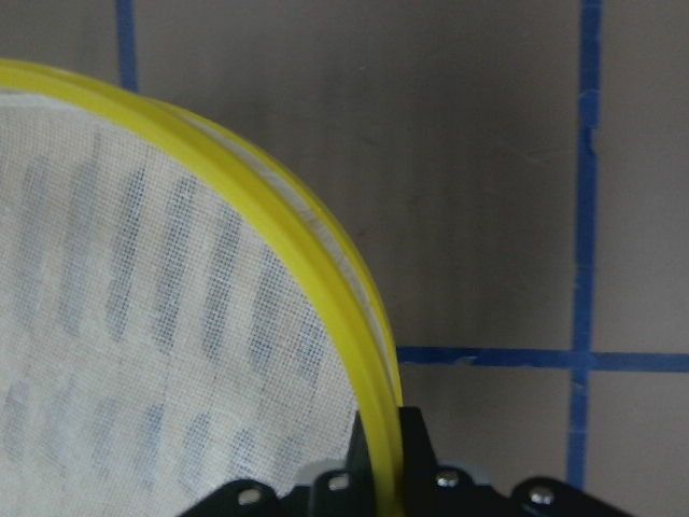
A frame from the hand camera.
Input: Estimate how far from the lens the spot at [26, 119] is. Report lengths in cm. Return JSON.
Output: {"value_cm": 14.5}
Input: What's the distance to the spot at [327, 149] from the camera position? Report lengths in cm. Return JSON.
Output: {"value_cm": 26.3}
Input: From where this photo was taken, how far away is the spot at [152, 485]? Report lengths in cm. Return JSON.
Output: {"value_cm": 16.4}
Input: Can you tell me which is farther away, the spot at [264, 477] or the spot at [395, 339]? Return JSON.
Output: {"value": "spot at [395, 339]"}
Input: Give me the direct distance from the spot at [590, 305] to the spot at [264, 477]. Report lengths in cm. Return JSON.
Output: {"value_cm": 18.7}
